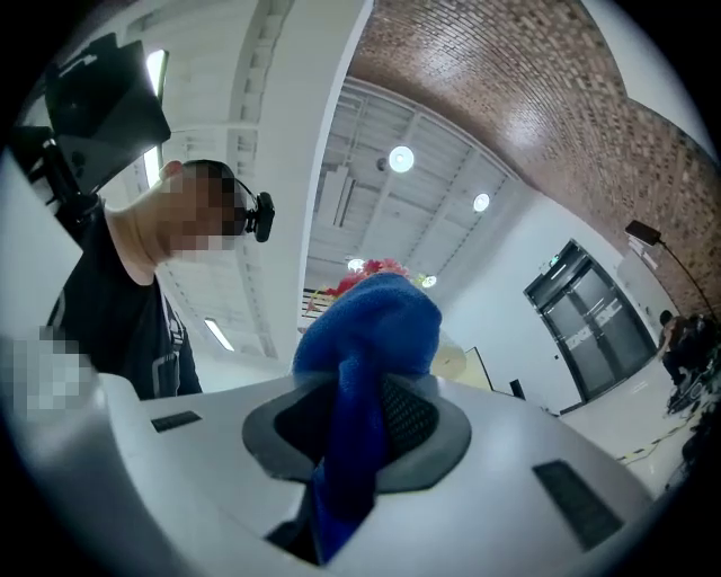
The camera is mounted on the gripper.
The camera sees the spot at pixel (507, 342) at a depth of 392 centimeters.
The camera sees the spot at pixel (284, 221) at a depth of 133 centimeters.
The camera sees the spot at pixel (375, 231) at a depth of 550 centimeters.
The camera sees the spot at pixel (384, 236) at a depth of 564 centimeters.
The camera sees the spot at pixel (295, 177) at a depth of 109 centimeters.
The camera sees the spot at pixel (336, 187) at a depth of 419 centimeters.
